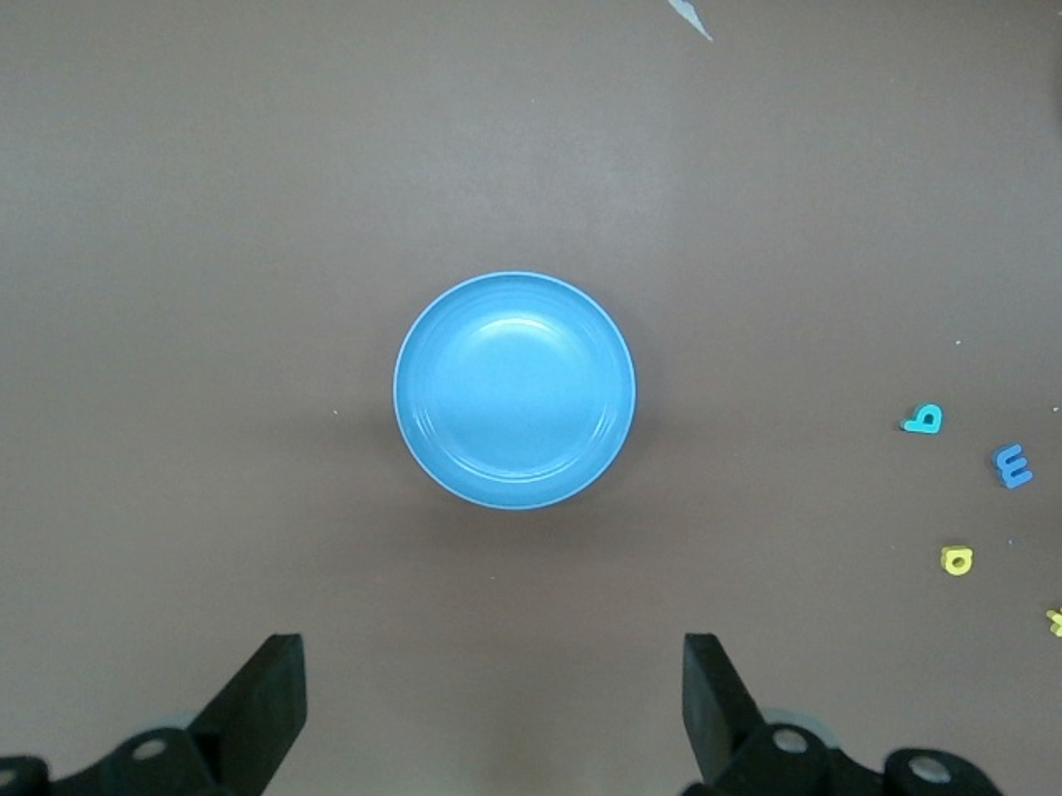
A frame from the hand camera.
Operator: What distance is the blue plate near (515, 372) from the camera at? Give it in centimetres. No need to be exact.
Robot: I'd say 54 cm.
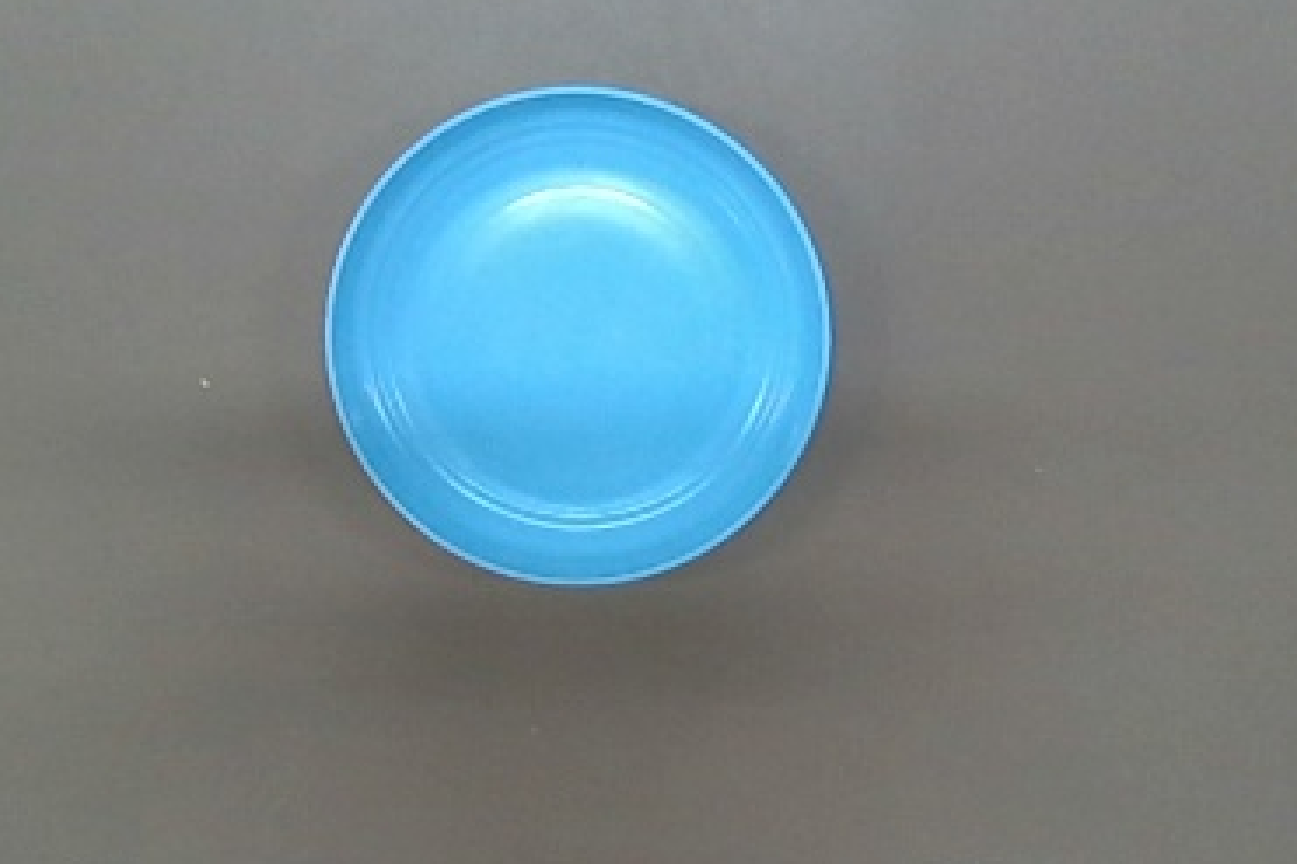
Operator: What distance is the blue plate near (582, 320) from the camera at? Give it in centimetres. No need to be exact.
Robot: I'd say 55 cm.
